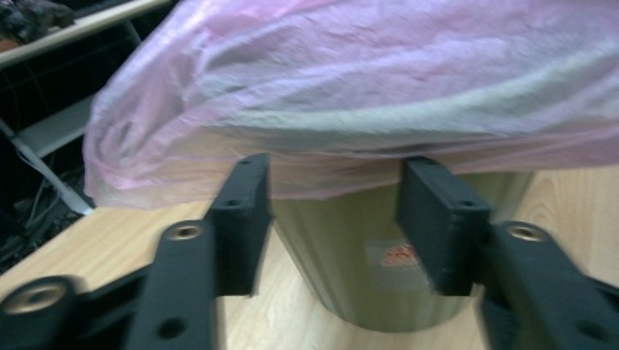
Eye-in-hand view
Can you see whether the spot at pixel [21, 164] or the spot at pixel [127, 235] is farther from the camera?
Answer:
The spot at pixel [21, 164].
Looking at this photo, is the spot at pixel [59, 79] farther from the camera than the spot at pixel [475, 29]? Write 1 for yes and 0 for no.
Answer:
1
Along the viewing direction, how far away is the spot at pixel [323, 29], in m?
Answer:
0.108 m.
